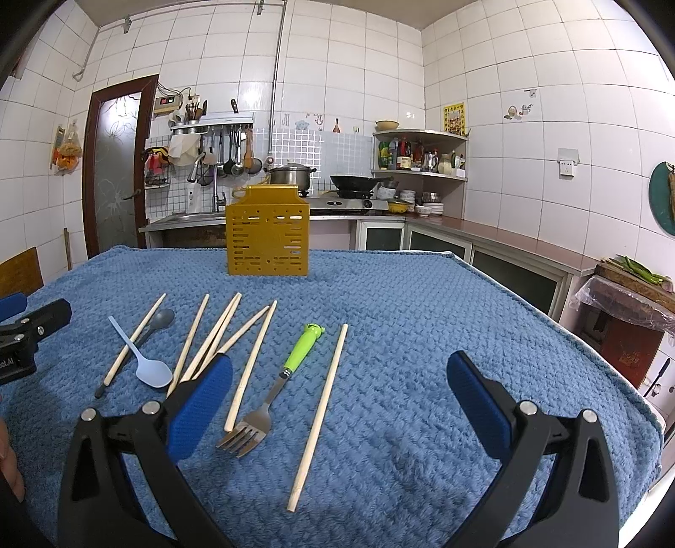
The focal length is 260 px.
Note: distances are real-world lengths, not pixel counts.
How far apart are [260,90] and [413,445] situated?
2073 millimetres

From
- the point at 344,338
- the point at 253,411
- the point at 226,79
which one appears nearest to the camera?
the point at 253,411

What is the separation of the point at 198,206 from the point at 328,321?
5.411ft

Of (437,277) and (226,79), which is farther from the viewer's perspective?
(226,79)

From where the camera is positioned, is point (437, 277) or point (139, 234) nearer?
point (437, 277)

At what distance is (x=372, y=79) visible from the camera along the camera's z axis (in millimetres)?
1711

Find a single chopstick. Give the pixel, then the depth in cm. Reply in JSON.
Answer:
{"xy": [323, 411], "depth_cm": 18.0}

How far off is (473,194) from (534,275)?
3.499 ft

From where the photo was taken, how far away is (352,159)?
6.231ft

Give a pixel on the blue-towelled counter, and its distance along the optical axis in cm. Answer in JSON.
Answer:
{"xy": [422, 337], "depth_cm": 29.2}

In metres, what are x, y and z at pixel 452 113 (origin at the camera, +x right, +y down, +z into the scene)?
(0.928, -1.329, 1.654)

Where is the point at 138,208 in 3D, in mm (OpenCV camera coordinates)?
(-1465, -497, 1437)

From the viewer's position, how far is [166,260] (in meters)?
0.523

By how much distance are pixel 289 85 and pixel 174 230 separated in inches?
52.48

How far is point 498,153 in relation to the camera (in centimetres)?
135.7

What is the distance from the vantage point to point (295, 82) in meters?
1.533

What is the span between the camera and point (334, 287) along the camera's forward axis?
430 mm

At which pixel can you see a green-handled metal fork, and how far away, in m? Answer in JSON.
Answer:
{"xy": [281, 380], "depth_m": 0.211}

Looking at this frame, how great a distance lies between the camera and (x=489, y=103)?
1.298 meters

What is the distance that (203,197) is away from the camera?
61.92 inches
